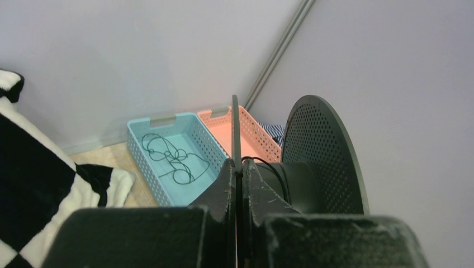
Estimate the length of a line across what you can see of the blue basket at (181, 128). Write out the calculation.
True size ≈ 21.8 cm
Opposite edges: (141, 171), (211, 135)
Apparent size = √((211 - 141)² + (171 - 135)²) = 79 px
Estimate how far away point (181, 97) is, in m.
0.762
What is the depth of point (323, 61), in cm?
82.2
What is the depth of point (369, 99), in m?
0.758
